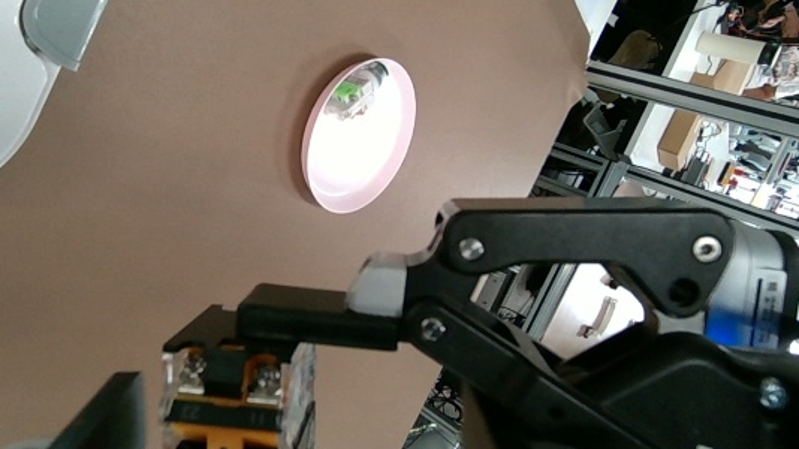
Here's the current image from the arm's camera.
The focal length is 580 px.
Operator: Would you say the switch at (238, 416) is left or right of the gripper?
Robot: Left
